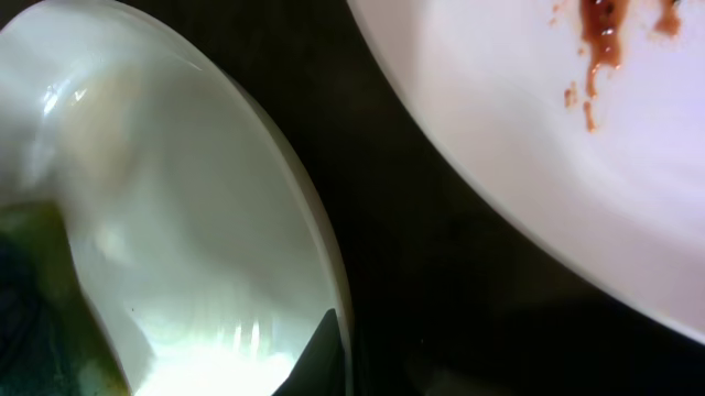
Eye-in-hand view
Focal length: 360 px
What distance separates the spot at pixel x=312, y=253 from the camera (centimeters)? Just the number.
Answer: 9.8
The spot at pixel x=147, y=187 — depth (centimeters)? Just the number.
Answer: 12.5
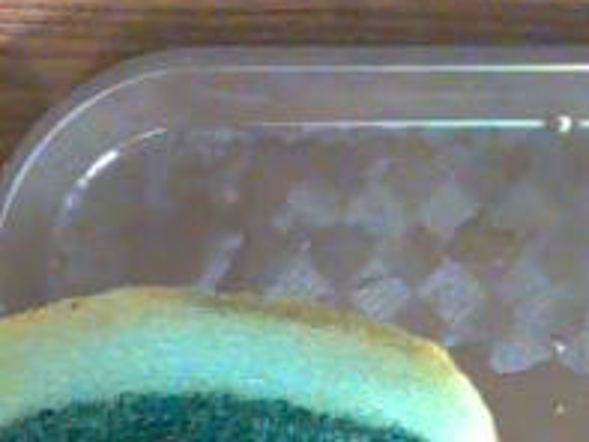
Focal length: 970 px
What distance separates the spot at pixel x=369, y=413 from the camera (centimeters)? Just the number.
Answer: 8.9
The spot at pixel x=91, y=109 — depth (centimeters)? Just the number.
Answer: 21.4
